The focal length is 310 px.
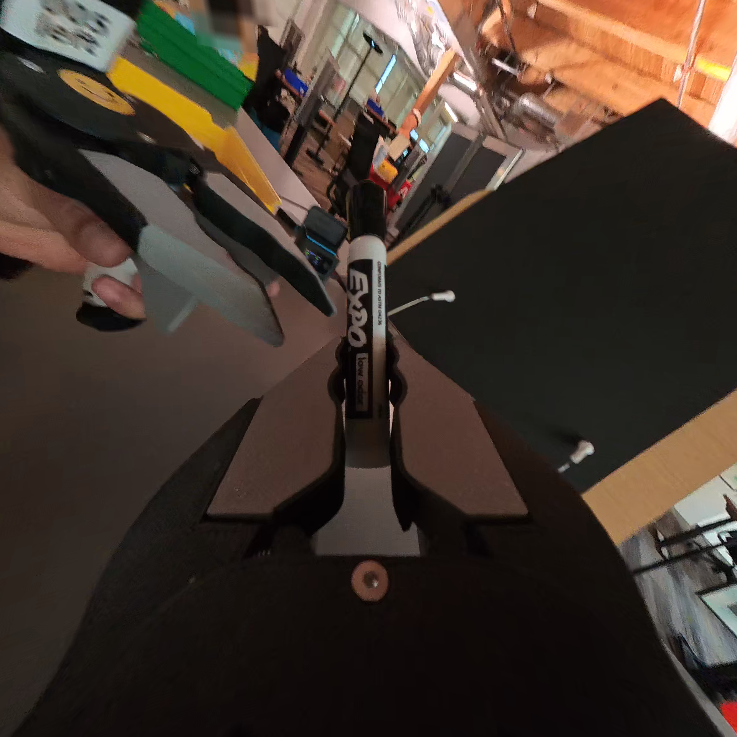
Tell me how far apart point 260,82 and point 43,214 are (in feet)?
7.556

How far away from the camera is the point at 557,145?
15.516ft

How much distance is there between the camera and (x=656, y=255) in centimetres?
30.6

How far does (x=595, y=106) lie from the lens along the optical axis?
441.5cm

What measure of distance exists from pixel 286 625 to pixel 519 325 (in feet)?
1.032

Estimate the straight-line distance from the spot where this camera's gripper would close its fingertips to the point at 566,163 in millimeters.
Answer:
376

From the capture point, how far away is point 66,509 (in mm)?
162

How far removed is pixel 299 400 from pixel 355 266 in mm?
63

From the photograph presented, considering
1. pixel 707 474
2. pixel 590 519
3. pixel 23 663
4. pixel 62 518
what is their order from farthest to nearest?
pixel 707 474 → pixel 62 518 → pixel 23 663 → pixel 590 519

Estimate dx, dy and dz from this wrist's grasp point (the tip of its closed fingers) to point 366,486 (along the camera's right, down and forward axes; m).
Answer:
(-0.002, 0.128, 0.146)

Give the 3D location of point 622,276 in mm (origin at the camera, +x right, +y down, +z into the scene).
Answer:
(249, -90, 303)

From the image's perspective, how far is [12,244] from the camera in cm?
16.0

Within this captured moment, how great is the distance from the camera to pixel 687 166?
342mm

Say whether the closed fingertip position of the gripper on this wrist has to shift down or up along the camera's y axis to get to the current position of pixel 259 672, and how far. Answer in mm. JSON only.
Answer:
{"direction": "down", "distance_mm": 54}

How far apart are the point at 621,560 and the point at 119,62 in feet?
1.976

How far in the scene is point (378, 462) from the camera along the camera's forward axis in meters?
0.111

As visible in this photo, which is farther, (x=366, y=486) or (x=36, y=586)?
(x=366, y=486)

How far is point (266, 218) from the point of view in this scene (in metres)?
0.176

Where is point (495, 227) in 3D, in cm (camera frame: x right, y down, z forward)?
(14.0, -15.6, 34.0)

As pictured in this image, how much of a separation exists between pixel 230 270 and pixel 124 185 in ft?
0.162

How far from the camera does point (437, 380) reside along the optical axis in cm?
10.4

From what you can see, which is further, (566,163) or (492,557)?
(566,163)

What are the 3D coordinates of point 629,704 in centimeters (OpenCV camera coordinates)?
(3.3, 4.2, 3.8)

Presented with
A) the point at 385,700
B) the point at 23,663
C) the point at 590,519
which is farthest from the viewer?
the point at 23,663

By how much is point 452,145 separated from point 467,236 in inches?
24.14

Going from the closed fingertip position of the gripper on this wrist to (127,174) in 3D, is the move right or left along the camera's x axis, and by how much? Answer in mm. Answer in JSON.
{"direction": "left", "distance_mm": 97}

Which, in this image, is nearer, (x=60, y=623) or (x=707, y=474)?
(x=60, y=623)
